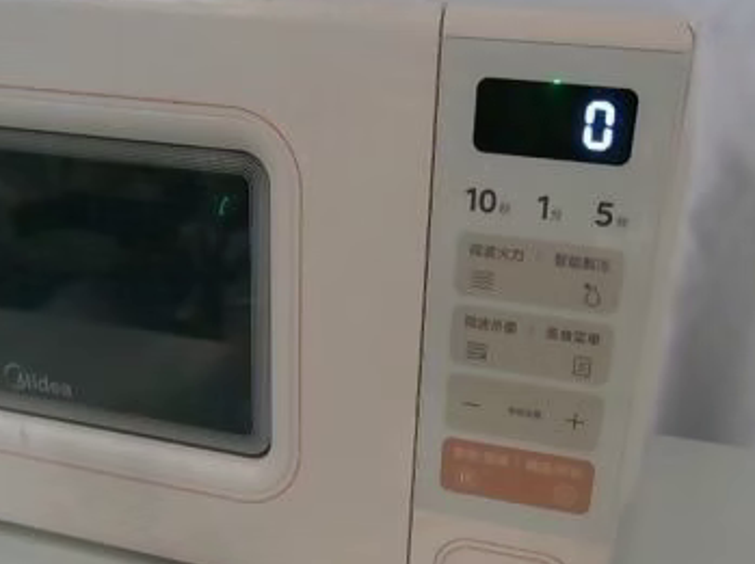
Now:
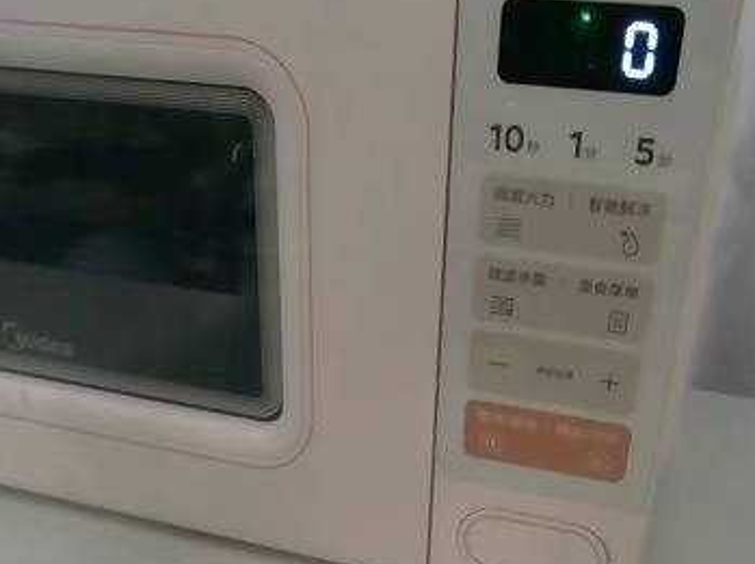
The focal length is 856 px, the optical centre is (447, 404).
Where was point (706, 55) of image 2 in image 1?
[655, 132]
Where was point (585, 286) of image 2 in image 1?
[552, 333]
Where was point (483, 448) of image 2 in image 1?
[458, 483]
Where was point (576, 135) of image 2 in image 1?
[543, 198]
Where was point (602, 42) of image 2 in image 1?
[566, 118]
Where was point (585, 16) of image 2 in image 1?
[551, 95]
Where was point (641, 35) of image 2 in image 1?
[600, 113]
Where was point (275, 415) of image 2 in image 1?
[264, 452]
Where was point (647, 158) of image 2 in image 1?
[606, 220]
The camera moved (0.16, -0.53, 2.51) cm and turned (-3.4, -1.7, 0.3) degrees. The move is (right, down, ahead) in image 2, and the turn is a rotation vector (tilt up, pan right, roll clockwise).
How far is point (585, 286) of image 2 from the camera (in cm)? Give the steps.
In image 1: (552, 333)
Lens distortion: small
Without the rotation = (552, 333) rotated by (3.4, 1.7, -0.3) degrees = (578, 281)
Parallax in x = 578 − 585 = -7 px, too small to triangulate
Depth ≈ 27.7 cm
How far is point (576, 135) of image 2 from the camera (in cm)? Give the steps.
In image 1: (543, 198)
Lens distortion: small
Without the rotation = (543, 198) rotated by (3.4, 1.7, -0.3) degrees = (569, 142)
Parallax in x = 569 − 576 = -7 px, too small to triangulate
Depth ≈ 25.8 cm
